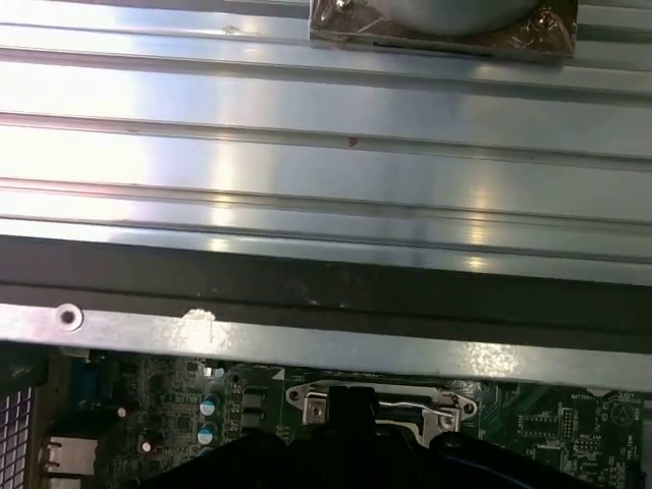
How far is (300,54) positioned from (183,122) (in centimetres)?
8.3

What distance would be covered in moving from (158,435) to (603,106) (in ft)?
1.075

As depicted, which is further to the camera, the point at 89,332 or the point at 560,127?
the point at 560,127

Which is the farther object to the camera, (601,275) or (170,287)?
(601,275)

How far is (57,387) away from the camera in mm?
197

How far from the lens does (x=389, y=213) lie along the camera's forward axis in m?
0.250

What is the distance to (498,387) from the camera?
8.66 inches

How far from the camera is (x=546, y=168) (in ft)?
0.818

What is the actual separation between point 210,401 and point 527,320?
18.6 centimetres

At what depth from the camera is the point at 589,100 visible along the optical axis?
9.84 inches

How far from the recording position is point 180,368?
22.0 cm

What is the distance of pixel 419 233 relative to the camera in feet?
0.816

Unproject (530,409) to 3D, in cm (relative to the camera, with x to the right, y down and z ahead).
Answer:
(11.3, 8.7, 22.0)

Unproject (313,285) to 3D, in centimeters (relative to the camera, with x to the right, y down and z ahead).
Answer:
(-0.2, 0.6, 6.9)

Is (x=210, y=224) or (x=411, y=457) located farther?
(x=210, y=224)

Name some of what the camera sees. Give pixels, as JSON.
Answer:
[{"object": "socket", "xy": [377, 402]}]

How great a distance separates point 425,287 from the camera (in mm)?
69

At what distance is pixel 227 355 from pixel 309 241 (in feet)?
0.597
